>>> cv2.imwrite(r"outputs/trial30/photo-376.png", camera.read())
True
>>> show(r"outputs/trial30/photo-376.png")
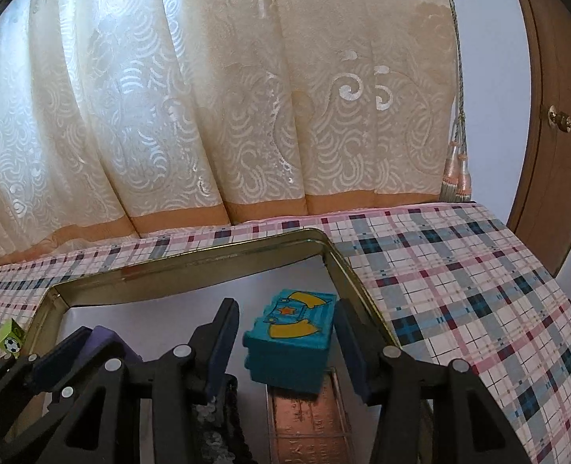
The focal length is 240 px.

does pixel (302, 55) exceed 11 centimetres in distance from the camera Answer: yes
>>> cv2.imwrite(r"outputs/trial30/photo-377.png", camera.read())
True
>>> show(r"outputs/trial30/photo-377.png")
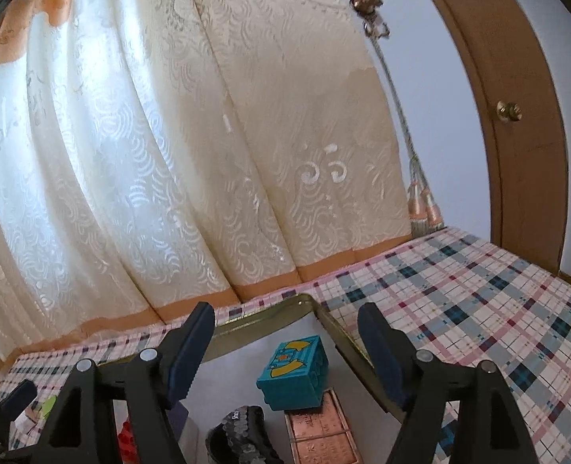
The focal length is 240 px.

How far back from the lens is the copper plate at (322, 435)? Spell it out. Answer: twelve centimetres
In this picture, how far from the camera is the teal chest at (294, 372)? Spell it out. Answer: fifteen centimetres
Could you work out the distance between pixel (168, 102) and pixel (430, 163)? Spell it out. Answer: forty-six centimetres
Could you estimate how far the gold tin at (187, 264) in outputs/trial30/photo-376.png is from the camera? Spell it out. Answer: nineteen centimetres
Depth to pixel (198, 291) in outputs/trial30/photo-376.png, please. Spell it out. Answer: twenty centimetres
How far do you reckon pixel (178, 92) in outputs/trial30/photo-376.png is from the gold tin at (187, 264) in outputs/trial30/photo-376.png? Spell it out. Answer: eighteen centimetres
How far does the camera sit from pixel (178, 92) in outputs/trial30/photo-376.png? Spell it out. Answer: twenty-one centimetres
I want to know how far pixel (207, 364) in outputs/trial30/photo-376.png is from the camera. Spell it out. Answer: seven centimetres
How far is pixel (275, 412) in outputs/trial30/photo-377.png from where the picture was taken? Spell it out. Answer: seventeen centimetres
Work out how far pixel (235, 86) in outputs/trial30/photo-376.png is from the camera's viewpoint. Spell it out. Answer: twenty-two centimetres
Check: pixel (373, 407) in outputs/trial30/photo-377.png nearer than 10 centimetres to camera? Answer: no
